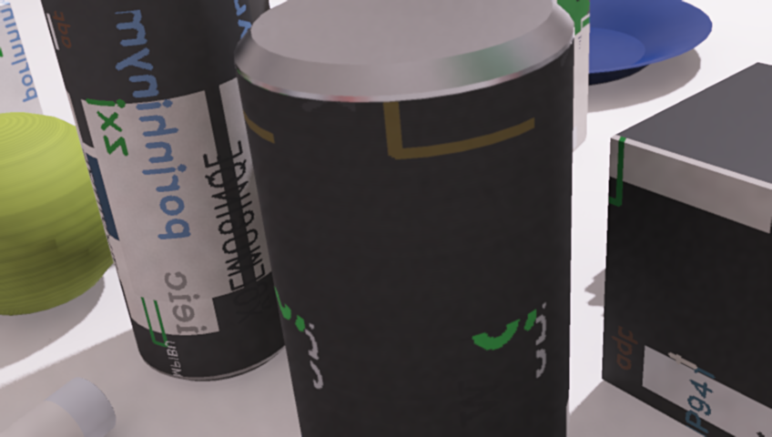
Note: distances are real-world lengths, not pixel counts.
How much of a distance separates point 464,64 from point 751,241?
9.1 cm

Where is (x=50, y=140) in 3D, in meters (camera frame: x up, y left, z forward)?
(0.026, 0.110, 0.291)

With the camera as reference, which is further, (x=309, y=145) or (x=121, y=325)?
(x=121, y=325)

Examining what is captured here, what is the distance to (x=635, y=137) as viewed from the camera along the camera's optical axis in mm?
216

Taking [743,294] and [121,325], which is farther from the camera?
[121,325]

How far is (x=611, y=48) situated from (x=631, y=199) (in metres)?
0.29

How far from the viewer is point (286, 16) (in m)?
0.18

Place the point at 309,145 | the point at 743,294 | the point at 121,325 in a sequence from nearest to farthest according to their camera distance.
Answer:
1. the point at 309,145
2. the point at 743,294
3. the point at 121,325

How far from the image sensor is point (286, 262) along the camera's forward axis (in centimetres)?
17.6

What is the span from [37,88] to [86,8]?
0.35 meters

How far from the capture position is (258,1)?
33.7cm

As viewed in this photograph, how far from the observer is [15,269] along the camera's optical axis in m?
0.28

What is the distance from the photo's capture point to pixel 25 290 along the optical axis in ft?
0.94

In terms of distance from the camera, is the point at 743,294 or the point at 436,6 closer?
the point at 436,6

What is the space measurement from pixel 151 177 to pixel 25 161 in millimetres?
71

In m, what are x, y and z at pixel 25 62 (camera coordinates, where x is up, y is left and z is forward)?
(0.078, 0.179, 0.441)

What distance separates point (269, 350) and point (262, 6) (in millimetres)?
140

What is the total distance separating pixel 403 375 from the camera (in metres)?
0.17

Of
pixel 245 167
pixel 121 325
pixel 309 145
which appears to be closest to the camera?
pixel 309 145

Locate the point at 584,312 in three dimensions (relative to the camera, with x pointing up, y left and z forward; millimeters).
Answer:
(-30, -64, 286)

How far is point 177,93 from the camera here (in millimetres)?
225

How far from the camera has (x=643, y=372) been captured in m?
0.24
